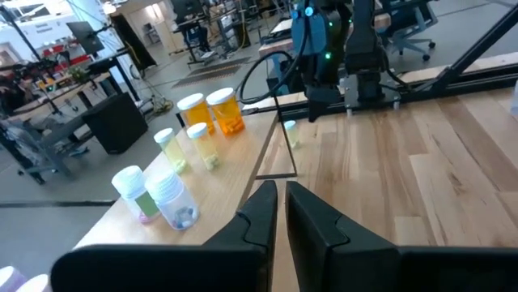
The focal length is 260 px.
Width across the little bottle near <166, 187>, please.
~0.032 m.

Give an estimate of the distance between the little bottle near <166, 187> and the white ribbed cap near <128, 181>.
~0.057 m.

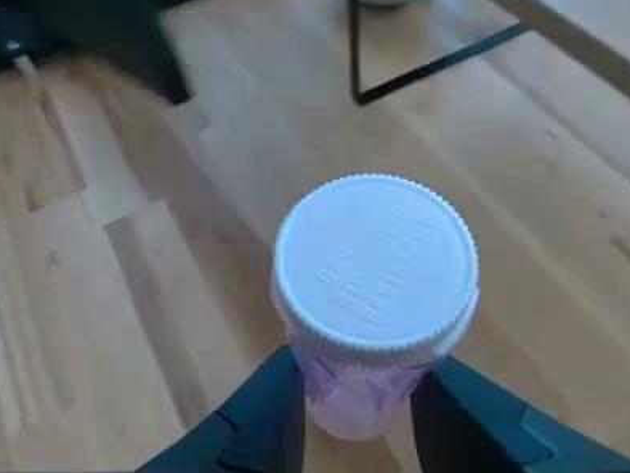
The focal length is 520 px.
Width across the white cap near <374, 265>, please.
~0.026 m.

